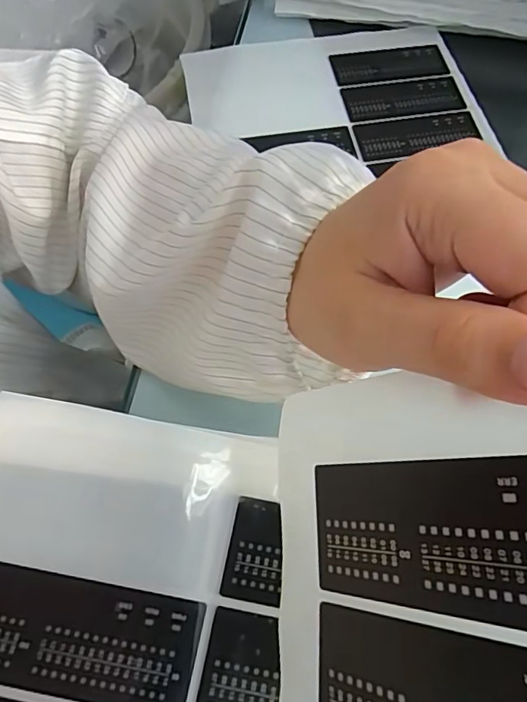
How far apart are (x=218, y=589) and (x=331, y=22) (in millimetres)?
429

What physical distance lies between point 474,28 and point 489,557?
43.1 cm

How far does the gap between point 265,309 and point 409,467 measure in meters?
0.070

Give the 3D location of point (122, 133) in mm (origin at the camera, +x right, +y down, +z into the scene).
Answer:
(-77, -122, 276)

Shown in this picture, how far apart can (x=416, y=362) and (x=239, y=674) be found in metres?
0.136

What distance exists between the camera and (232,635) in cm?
19.7

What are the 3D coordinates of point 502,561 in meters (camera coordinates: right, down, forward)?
(0.055, 0.047, 0.117)

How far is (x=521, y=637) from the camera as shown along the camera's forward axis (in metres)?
0.112

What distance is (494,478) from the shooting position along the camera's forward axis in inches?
4.72

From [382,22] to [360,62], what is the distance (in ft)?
0.133

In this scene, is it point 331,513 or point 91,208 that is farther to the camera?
point 91,208

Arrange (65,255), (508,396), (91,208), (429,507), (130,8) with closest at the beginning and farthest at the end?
1. (508,396)
2. (429,507)
3. (91,208)
4. (65,255)
5. (130,8)

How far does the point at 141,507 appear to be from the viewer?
21.2 centimetres

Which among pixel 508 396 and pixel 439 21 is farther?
pixel 439 21

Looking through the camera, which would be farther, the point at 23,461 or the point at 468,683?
the point at 23,461

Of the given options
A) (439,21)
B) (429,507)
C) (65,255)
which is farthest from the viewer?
(439,21)

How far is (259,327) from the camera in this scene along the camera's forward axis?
0.591 feet

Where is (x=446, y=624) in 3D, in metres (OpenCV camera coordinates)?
(0.045, 0.065, 0.127)

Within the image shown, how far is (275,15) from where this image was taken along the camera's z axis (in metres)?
0.408

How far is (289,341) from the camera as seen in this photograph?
0.176 metres

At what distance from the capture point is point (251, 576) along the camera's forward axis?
0.204 metres

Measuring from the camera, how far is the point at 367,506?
150mm

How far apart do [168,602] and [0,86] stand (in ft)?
0.877
